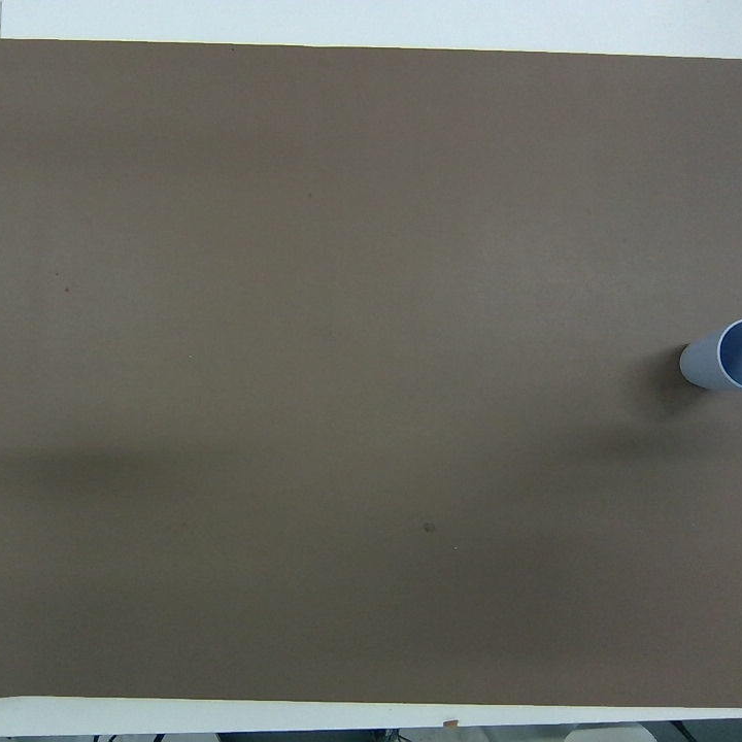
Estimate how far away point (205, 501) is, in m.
0.837
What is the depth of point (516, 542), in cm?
83.8
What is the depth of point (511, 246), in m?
0.871
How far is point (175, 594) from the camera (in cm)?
82.6
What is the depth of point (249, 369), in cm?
85.1
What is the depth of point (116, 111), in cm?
88.2
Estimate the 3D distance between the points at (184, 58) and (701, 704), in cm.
99.6
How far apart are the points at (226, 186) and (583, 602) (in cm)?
66.3
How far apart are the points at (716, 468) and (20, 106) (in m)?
0.963
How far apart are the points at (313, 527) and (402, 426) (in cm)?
16.1
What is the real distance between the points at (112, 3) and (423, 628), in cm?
86.0
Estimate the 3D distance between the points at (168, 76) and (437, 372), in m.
0.499
